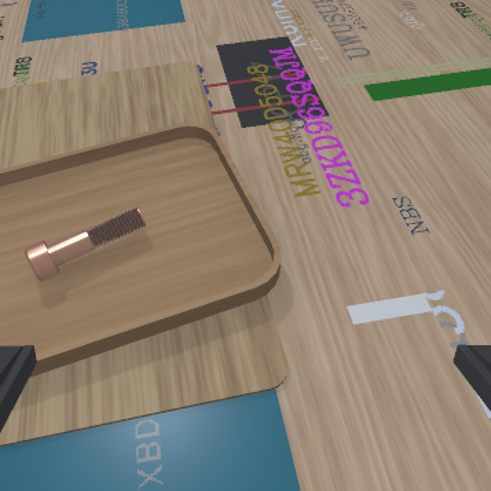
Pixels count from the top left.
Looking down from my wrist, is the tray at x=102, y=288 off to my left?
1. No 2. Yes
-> 2
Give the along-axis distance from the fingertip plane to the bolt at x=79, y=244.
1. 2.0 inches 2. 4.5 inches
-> 2
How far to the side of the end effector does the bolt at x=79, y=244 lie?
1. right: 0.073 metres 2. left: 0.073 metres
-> 2
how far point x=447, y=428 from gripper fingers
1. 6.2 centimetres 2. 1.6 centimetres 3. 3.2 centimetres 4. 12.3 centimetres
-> 4
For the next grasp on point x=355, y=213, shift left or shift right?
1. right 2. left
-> 1
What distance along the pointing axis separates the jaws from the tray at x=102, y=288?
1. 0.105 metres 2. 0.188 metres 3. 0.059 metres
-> 1
